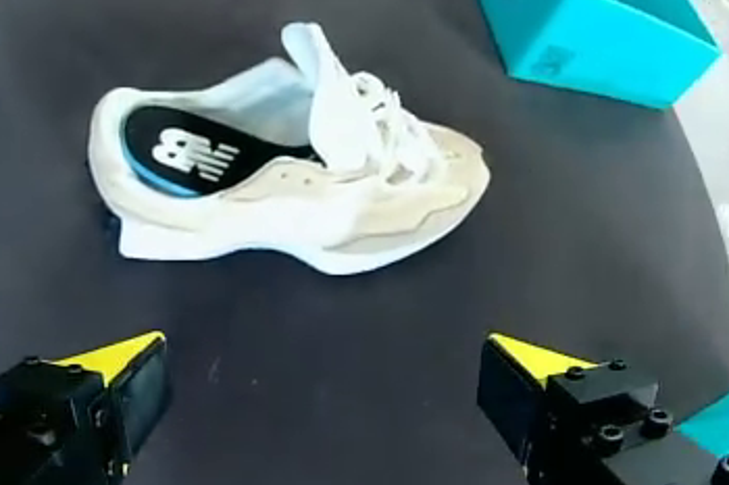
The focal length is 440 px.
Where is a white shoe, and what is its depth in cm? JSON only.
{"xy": [300, 161], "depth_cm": 23.3}
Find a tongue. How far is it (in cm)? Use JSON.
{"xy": [342, 128], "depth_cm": 23.0}
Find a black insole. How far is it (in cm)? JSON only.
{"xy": [180, 150], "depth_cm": 25.0}
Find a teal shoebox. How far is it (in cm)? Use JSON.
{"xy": [627, 40], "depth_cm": 38.6}
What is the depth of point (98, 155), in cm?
22.5
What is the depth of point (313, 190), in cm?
24.6
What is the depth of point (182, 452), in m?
0.24
